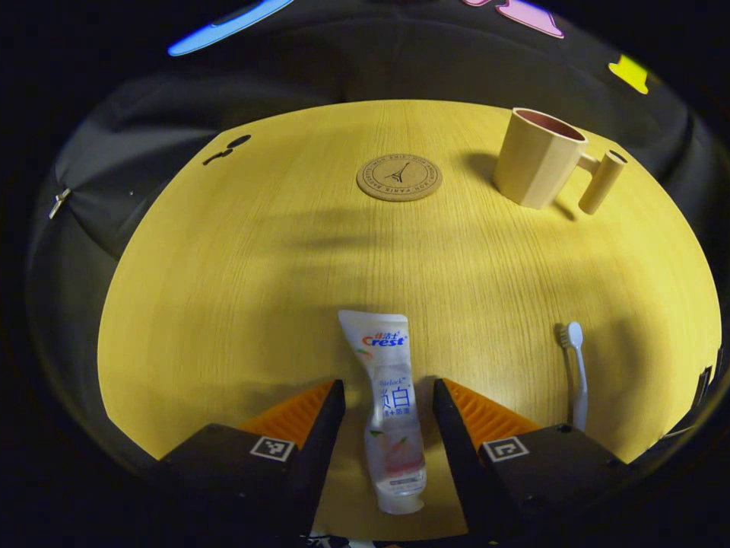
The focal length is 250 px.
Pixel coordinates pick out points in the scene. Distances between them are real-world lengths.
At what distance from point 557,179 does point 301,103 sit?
0.522 meters

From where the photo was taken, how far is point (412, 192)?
0.227 m

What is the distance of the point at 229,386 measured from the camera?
157 millimetres

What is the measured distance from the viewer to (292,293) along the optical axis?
19.1 cm

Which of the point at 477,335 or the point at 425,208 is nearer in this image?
the point at 477,335

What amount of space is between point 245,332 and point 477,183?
280 mm

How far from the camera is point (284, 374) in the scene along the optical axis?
159 mm

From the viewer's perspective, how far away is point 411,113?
1.107ft

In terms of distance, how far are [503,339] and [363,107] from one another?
48.1cm

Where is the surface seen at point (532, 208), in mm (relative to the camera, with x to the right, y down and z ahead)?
(172, -80, 201)

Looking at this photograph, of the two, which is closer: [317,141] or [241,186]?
[241,186]

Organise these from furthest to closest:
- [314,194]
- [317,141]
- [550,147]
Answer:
[317,141] → [314,194] → [550,147]

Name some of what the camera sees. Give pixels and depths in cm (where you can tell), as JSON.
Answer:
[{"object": "soft white plastic toothpaste tube", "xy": [388, 403], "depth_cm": 11.6}, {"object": "tabletop", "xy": [246, 289], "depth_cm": 19.8}, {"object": "round cork coaster", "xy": [399, 177], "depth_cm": 24.0}, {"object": "peg-like handle", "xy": [602, 184]}, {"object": "slim white toothbrush", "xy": [581, 390], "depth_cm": 10.3}]

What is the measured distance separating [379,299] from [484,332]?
8.2 centimetres

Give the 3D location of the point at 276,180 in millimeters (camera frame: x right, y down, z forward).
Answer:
(-112, -132, 269)

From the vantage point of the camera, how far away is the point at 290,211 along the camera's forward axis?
0.237 metres

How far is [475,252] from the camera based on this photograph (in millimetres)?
188

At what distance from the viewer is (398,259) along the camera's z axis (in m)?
0.193
